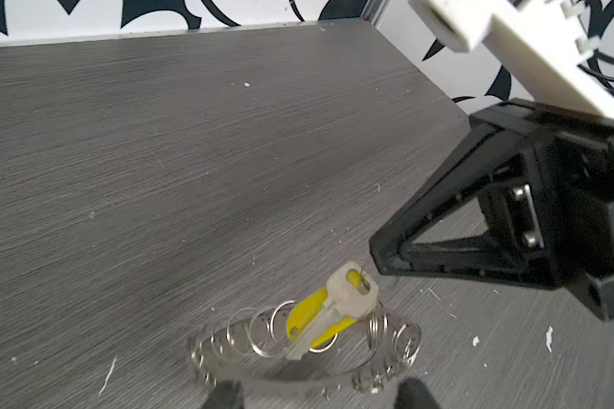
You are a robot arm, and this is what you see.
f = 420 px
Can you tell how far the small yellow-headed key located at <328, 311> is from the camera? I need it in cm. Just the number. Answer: 20.7
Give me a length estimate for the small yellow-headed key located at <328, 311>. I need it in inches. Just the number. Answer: 2.0
